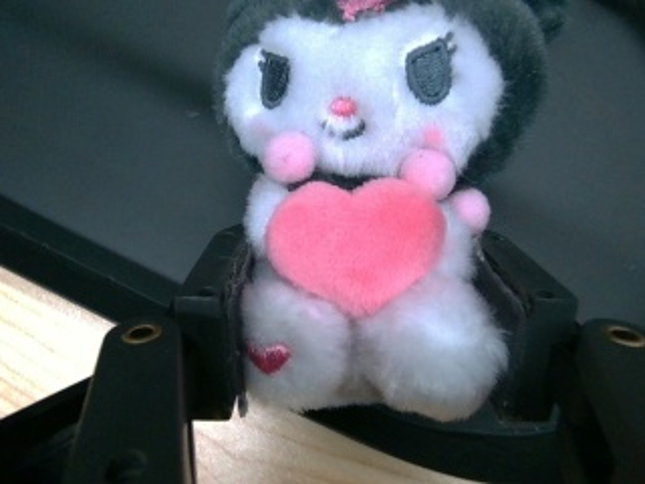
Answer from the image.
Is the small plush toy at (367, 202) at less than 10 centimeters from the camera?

Yes.

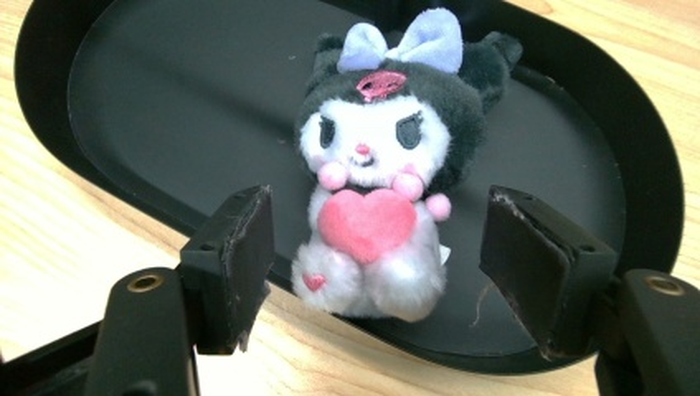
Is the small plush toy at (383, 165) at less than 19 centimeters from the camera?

Yes.

